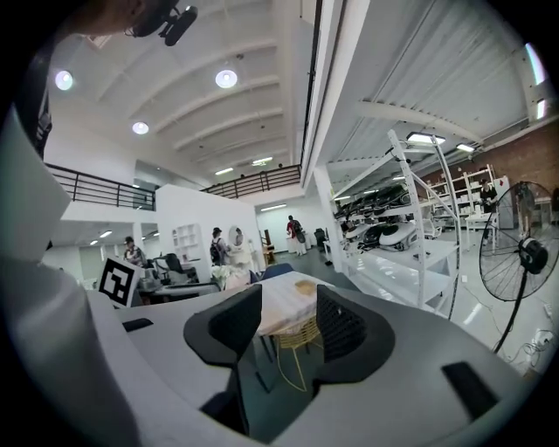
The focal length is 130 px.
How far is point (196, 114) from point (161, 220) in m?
4.30

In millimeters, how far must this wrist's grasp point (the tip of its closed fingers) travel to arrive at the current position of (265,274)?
1391

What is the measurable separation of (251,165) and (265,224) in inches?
174.53

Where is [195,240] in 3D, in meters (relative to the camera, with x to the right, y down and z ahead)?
(-2.761, 0.572, 3.637)

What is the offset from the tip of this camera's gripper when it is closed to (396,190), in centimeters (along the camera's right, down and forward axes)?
(114.2, -36.9, 96.3)

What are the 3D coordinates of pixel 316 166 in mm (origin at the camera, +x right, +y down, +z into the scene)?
(699, -1198, 2660)

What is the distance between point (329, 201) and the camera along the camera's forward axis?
2.54m

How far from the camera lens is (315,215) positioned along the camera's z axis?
6.12 meters

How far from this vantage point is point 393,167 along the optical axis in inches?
39.73

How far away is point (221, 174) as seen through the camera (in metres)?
8.03

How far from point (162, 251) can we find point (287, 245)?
5.01 m

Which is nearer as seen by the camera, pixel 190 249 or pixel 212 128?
pixel 190 249

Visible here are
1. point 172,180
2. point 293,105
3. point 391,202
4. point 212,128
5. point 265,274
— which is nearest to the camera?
point 391,202

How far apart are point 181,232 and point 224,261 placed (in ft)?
7.11

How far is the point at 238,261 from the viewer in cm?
332.7

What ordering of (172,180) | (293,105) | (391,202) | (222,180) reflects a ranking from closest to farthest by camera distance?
(391,202) → (293,105) → (172,180) → (222,180)

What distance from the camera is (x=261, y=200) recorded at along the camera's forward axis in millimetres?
5182

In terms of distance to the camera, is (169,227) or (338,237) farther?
(169,227)

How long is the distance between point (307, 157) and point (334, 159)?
70.5 cm

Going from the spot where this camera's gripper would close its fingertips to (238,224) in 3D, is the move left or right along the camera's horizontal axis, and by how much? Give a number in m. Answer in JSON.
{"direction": "left", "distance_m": 1.331}

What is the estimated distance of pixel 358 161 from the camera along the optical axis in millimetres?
3084

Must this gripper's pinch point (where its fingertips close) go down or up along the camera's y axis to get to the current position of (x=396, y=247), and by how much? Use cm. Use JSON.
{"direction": "down", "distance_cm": 19.0}

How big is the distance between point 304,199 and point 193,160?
21.969 feet

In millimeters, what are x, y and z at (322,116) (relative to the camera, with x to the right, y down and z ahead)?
(535, -1461, 1498)

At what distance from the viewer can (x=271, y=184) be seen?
5229 millimetres

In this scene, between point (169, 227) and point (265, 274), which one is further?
point (169, 227)

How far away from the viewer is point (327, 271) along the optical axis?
2.91 m
